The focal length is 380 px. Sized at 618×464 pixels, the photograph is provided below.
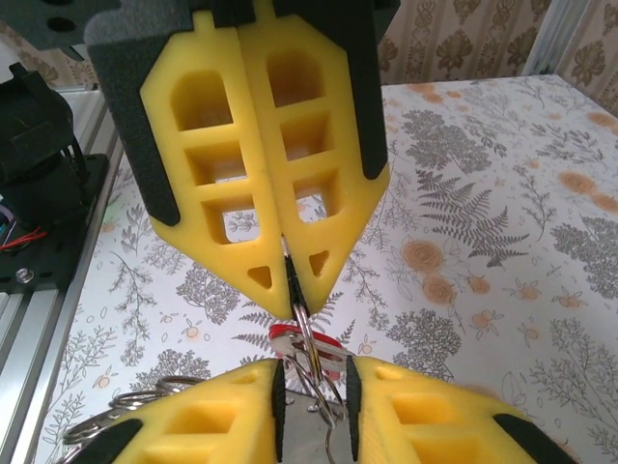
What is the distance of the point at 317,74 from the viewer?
0.07m

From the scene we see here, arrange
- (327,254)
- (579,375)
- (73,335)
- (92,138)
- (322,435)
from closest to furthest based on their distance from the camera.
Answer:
(327,254) < (322,435) < (579,375) < (73,335) < (92,138)

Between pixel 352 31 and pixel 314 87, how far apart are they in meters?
0.01

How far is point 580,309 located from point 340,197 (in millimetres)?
345

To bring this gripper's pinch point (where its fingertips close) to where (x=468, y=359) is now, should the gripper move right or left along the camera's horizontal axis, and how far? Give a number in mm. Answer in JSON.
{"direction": "right", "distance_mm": 123}

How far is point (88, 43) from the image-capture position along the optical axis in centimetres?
6.4

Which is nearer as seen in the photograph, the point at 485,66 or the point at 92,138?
the point at 92,138

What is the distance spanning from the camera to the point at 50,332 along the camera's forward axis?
31.2 cm

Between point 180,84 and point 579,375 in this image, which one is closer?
point 180,84

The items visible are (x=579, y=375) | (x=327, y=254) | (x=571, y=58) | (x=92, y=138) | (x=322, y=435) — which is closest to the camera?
(x=327, y=254)

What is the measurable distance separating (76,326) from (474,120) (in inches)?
21.59

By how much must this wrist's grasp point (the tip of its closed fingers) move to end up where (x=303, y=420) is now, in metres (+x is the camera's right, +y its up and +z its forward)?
(-0.007, -0.098, 0.172)

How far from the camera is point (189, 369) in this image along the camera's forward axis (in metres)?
0.29

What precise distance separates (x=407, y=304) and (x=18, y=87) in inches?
14.39

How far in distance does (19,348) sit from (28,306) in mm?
41

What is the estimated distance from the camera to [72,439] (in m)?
0.25

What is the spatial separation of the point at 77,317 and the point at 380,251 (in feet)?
0.92

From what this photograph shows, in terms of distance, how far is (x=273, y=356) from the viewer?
0.976 feet

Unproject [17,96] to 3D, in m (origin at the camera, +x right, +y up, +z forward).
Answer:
(-0.233, 0.107, 0.296)

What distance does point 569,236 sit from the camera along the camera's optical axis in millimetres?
388

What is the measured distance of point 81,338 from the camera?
307 mm

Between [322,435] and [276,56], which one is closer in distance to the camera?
[276,56]

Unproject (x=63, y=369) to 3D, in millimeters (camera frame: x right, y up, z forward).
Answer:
(-193, -107, 289)

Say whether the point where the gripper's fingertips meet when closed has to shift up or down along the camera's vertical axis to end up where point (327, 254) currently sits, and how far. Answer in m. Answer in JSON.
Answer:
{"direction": "up", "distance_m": 0.030}

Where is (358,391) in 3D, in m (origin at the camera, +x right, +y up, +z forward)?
(0.010, -0.033, 0.077)

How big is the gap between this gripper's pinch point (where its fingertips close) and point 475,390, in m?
0.24

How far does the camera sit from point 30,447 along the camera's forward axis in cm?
25.3
